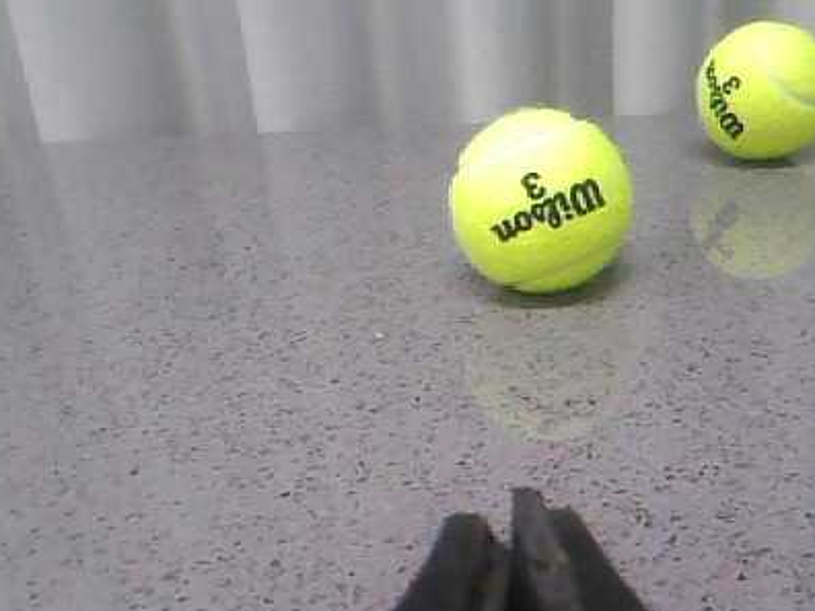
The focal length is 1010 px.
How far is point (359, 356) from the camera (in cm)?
33.4
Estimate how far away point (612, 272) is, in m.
0.390
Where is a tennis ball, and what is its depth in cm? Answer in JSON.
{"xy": [542, 184], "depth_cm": 33.3}
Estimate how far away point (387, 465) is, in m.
0.274
